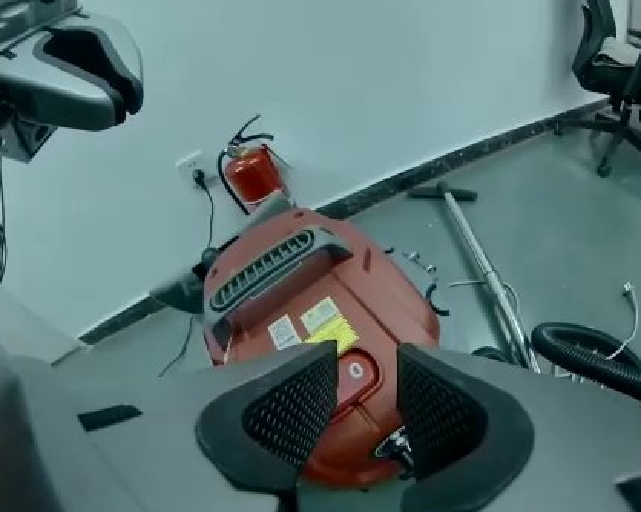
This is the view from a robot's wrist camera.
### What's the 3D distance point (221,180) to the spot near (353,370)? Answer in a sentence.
distance from point (221,180) to the spot near (353,370) is roughly 69.6 cm

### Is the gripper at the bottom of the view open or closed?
The gripper is open, with a gap between its two fingers.

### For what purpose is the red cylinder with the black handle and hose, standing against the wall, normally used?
It is normally used to put out small fires.

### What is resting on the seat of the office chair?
A light-coloured cloth.

